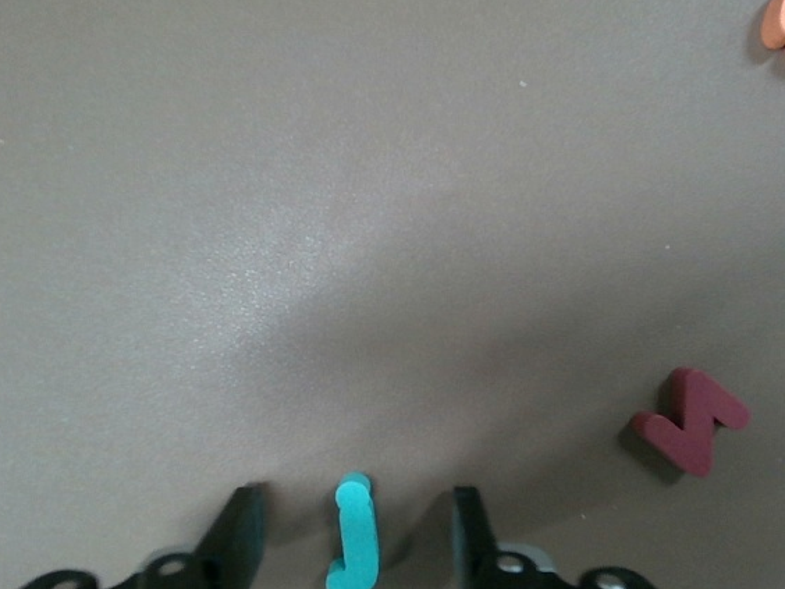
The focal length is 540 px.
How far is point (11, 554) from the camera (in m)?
0.157
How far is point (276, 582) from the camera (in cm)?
15.7
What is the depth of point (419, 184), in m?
0.156
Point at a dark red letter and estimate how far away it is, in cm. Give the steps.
Location: (693, 421)
Edges: (662, 455), (720, 385)
Apparent size = sqrt((720 - 662)^2 + (455 - 385)^2) = 91 px
Physical size: about 2.6 cm
Distance = focal length * physical size / apparent size = 540 * 2.6 / 91 = 15.4 cm
